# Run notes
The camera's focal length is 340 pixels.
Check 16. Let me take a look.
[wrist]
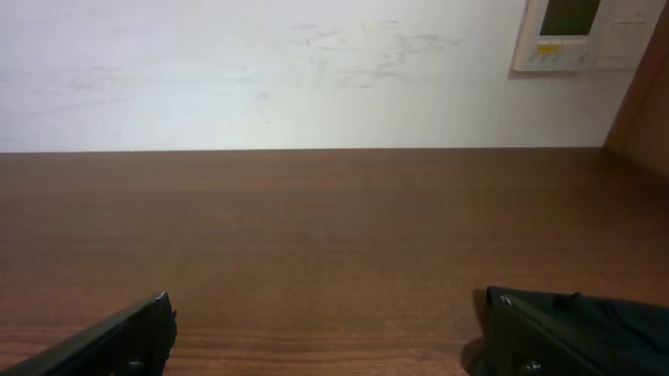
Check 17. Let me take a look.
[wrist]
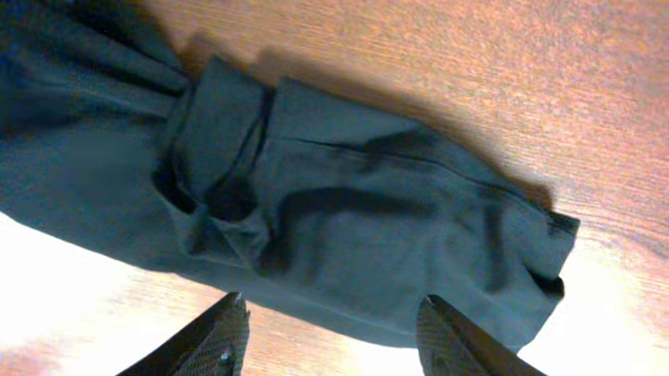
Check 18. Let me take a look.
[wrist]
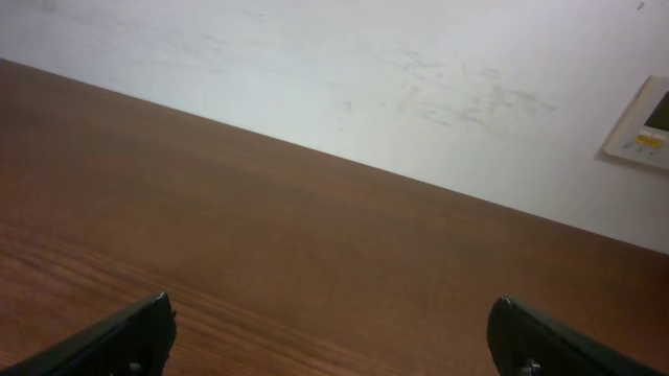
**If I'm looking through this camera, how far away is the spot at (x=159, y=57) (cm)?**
Roughly 62.2 centimeters.

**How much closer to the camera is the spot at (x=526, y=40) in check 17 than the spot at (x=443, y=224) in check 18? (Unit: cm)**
28.5 centimeters.

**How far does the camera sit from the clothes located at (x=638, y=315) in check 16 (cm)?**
Roughly 28.3 centimeters.

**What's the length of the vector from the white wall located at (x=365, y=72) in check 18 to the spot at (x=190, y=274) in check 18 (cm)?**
Roughly 42.0 centimeters.

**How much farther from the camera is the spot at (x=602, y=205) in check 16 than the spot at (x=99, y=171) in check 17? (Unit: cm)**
23.3 centimeters.

